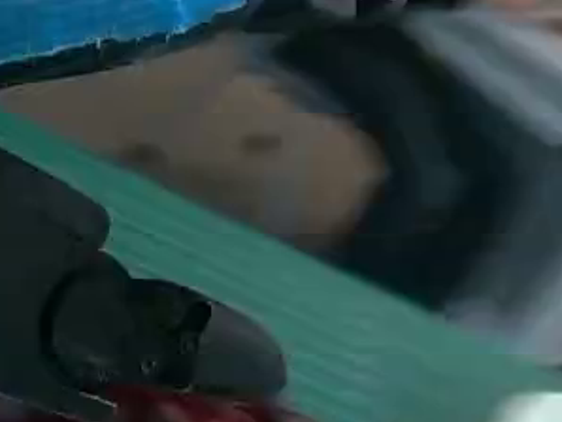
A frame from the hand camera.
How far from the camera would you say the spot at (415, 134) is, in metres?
1.59 metres.
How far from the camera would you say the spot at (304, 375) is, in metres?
0.36 metres.
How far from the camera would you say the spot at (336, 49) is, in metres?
1.63 metres.
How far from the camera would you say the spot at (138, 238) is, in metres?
0.39 metres.
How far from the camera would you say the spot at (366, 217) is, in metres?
1.65 metres.
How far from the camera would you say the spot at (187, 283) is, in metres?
0.38 metres.
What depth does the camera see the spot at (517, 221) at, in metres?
1.64 metres.
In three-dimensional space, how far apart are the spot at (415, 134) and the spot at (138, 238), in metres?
1.27 metres.
